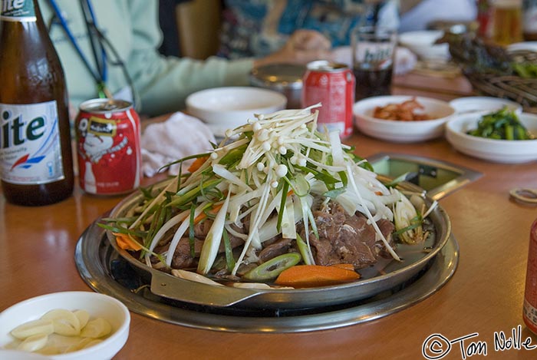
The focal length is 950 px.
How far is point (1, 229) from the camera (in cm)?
89.9
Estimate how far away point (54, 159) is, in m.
0.926
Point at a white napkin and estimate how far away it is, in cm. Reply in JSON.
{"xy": [173, 143], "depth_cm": 106.8}
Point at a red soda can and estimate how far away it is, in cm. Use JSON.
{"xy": [108, 146], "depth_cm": 93.8}
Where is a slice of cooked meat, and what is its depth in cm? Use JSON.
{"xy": [346, 237], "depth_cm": 79.8}
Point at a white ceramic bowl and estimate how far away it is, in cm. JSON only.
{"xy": [232, 106], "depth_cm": 125.7}
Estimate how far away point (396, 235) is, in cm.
83.8
